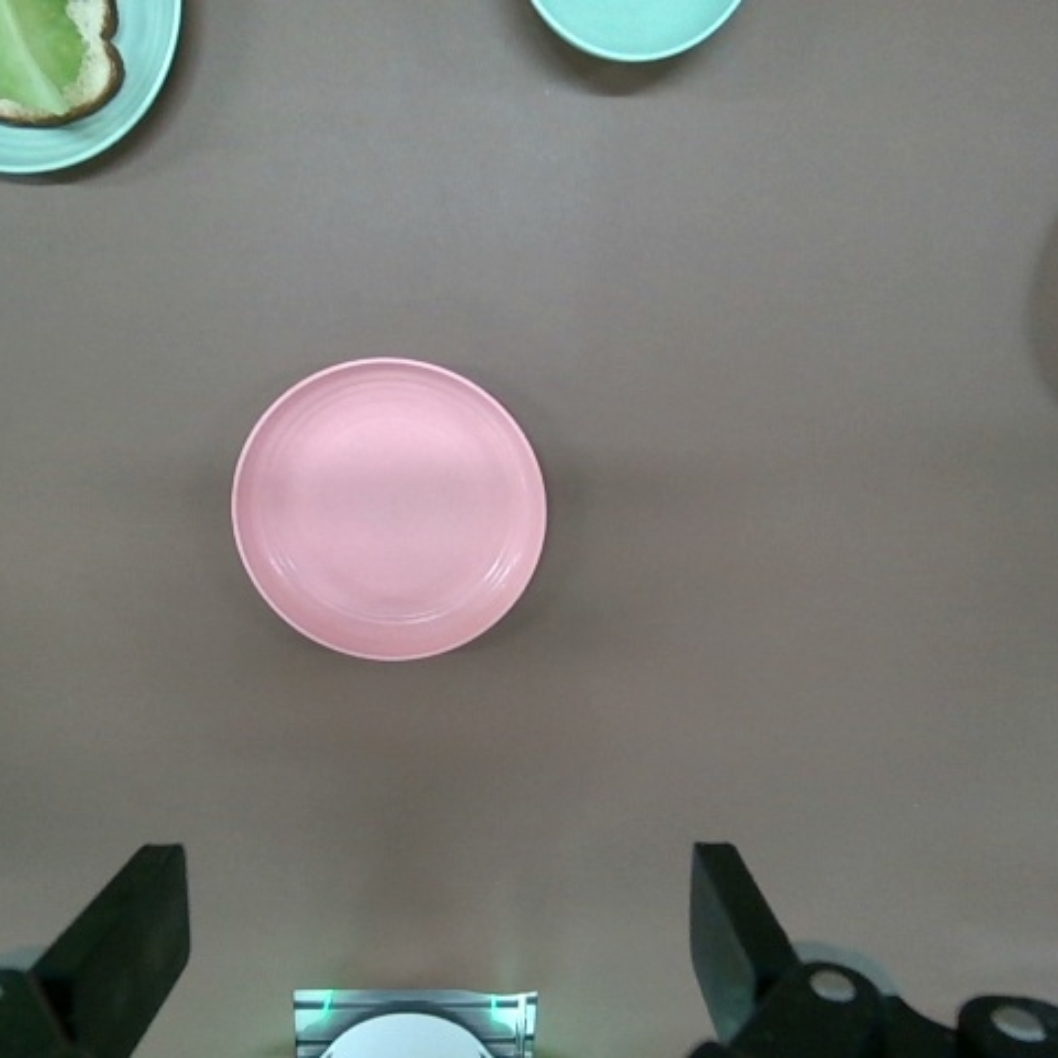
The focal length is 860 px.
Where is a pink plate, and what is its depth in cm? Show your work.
Position in the image: (389, 505)
Opposite edges: (232, 510), (545, 510)
Apparent size = 545 − 232 = 313 px
True size ≈ 19.9 cm
Depth = focal length × true size ÷ apparent size = 860 × 19.9 ÷ 313 = 54.7 cm
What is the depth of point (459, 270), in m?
0.528
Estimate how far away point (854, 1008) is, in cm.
9.9
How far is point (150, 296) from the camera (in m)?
0.524
